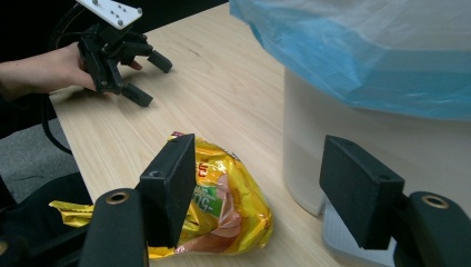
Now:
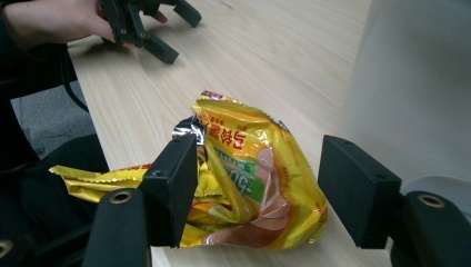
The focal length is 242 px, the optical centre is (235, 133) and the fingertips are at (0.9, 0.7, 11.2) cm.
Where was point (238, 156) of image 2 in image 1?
[202, 182]
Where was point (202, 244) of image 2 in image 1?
[175, 253]
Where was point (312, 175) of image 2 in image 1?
[260, 192]
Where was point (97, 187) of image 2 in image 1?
[87, 216]
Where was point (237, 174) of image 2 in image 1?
[200, 197]
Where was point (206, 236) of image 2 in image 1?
[176, 246]
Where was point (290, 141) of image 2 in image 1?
[241, 168]
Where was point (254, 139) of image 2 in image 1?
[215, 168]
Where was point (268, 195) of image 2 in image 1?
[224, 210]
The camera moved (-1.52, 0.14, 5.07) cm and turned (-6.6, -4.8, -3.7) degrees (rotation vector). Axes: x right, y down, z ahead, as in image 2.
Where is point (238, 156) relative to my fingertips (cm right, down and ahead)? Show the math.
Match in image 1: (202, 182)
Lens distortion: small
With the camera's turn undone = (202, 182) rotated by (6.6, 4.8, 3.7) degrees = (221, 152)
Disparity in x = 221 − 238 = -17 px
Pixels from centre = 221 − 235 = -14 px
Depth = (focal length × move right − pixels from centre × move ahead) ÷ disparity = (242 × (-1.52) − (-14) × 5.07) ÷ (-17) = (-367.84 − (-70.98)) ÷ (-17) = -296.86 ÷ (-17) = 17.5 cm
Right of the camera = (x − centre x) × depth ÷ focal length = (238 − 235) × 17.5 ÷ 242 = 0.2 cm
Down from the camera = (y − centre y) × depth ÷ focal length = (156 − 133) × 17.5 ÷ 242 = 1.7 cm
Offset = (right, down, depth) − fingertips = (0.2, 1.7, 17.5) − (0.9, 0.7, 11.2) = (-0.7, 1.0, 6.3) cm
Between the fingers? no
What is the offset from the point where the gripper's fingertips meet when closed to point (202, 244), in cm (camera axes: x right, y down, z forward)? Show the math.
Match in image 1: (175, 253)
Lens distortion: small
With the camera's turn undone = (175, 253) rotated by (6.6, 4.8, 3.7) degrees = (192, 215)
Disparity in y = 215 − 244 = -29 px
Pixels from centre = 215 − 133 = 82 px
Depth = (focal length × move down − pixels from centre × move ahead) ÷ disparity = (242 × 0.14 − 82 × 5.07) ÷ (-29) = (33.88 − 415.74) ÷ (-29) = -381.86 ÷ (-29) = 13.2 cm
Right of the camera = (x − centre x) × depth ÷ focal length = (202 − 235) × 13.2 ÷ 242 = -1.8 cm
Down from the camera = (y − centre y) × depth ÷ focal length = (244 − 133) × 13.2 ÷ 242 = 6.1 cm
Offset = (right, down, depth) − fingertips = (-1.8, 6.1, 13.2) − (0.9, 0.7, 11.2) = (-2.7, 5.4, 2.0) cm
Between the fingers? no
